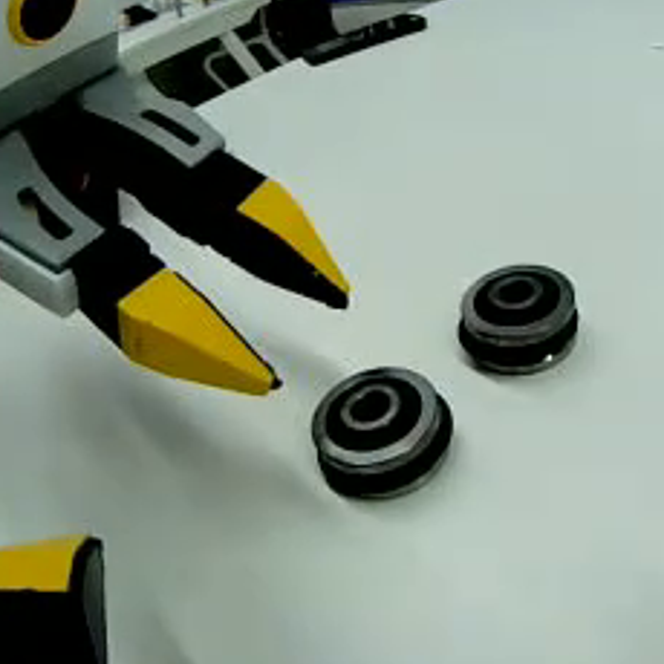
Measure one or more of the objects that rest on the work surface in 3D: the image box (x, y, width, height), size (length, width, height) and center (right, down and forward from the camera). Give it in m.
1. black metal bearing: [312, 367, 141, 132]; [0.041, 0.037, 0.021]; [0.016, 0.034, 0.192] m

